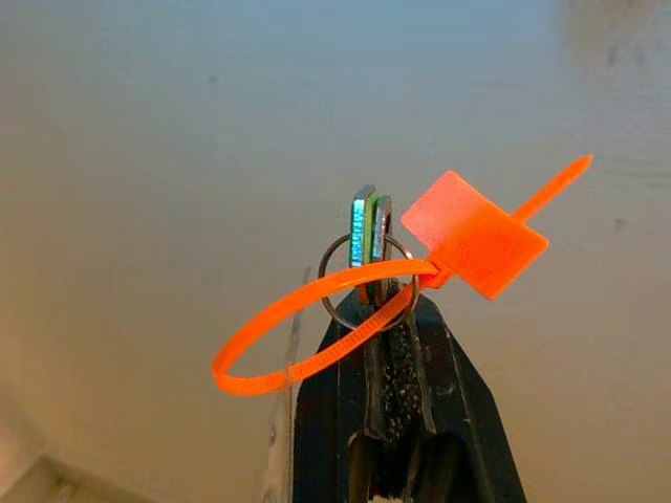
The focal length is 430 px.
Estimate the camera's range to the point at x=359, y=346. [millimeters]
79
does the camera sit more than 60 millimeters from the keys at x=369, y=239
Yes
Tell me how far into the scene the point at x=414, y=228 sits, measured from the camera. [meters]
0.085
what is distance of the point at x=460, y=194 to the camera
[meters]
0.087
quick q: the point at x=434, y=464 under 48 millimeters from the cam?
No
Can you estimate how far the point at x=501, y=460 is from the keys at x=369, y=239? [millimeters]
44
